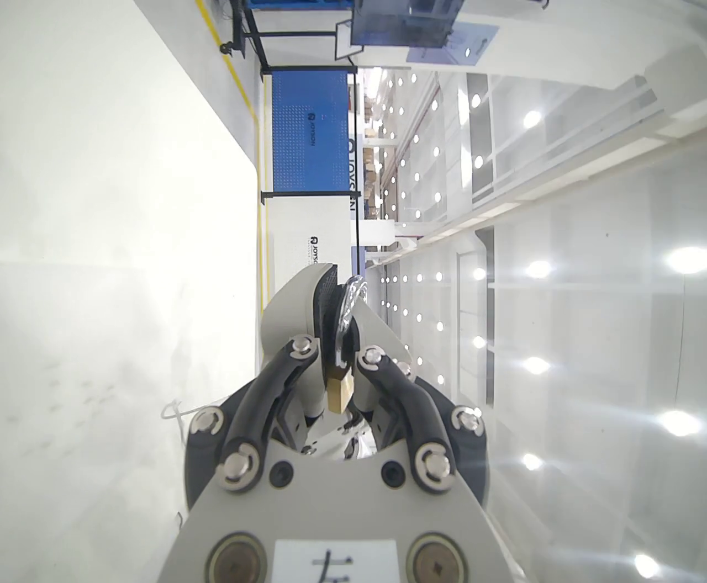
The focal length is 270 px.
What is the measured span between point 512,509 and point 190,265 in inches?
244.29

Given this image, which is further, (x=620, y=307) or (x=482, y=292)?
(x=482, y=292)

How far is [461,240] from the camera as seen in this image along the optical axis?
5.924m

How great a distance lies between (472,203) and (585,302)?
8.610ft

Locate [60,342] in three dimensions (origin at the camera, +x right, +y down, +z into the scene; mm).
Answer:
(-206, 37, 178)

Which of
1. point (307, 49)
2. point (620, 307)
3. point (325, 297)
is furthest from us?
point (620, 307)

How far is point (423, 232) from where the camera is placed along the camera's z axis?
654.4 cm

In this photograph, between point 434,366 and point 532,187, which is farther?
point 434,366

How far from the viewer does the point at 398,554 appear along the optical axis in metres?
0.047

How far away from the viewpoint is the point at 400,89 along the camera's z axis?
666.6 centimetres

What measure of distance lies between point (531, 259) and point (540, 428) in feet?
9.281

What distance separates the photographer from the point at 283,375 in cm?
8.5

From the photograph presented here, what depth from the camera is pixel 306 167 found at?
105.64 inches

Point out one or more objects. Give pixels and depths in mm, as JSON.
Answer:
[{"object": "blue perforated panel", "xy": [309, 137], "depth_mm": 2645}]

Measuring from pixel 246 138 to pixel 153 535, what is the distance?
283.6 cm

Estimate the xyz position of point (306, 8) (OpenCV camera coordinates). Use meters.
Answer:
(-0.329, -2.497, 2.159)

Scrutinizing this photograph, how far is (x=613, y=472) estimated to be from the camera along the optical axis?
11.276ft

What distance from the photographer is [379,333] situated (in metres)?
0.118
